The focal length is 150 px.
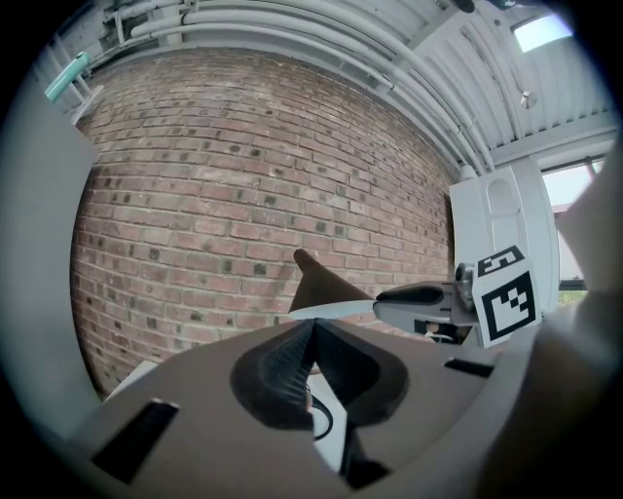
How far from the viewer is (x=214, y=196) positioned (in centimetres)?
41.2

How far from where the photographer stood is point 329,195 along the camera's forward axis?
563 millimetres

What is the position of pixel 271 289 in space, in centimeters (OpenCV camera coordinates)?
(-13.7, 13.4, 46.6)

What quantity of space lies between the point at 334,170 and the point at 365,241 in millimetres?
335

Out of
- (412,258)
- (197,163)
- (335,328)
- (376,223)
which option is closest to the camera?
(335,328)

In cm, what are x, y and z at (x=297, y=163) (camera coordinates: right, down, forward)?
(-6.0, -33.5, 52.1)

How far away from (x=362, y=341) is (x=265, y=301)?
444 millimetres

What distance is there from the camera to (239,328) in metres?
0.42

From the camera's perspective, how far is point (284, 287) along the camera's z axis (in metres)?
0.48

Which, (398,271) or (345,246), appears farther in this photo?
(398,271)

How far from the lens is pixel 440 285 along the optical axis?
0.17 metres

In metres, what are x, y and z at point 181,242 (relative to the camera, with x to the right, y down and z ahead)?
(-0.410, -0.023, 0.370)

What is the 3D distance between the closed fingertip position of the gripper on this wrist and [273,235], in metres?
0.41

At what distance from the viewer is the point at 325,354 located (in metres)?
0.09

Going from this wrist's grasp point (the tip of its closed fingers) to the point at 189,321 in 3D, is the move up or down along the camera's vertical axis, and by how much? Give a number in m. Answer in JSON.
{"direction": "down", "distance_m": 0.177}

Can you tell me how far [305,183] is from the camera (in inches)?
20.81

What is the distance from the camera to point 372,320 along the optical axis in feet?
2.00

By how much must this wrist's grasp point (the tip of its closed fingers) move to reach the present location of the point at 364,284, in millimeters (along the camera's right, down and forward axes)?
(214, 96, 493)

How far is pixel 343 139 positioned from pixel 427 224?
752 mm

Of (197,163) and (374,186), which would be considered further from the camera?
(374,186)

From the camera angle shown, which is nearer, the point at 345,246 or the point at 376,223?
the point at 345,246

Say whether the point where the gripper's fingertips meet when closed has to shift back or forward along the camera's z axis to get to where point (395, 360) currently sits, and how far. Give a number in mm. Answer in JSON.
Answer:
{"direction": "back", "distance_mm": 58}

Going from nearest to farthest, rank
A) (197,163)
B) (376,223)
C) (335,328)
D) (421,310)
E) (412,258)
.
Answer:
(335,328) → (421,310) → (197,163) → (376,223) → (412,258)

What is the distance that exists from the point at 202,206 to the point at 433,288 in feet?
1.97

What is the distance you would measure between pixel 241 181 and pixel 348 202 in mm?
417

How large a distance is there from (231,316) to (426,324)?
1.639 feet

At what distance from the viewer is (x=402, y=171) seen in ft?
2.50
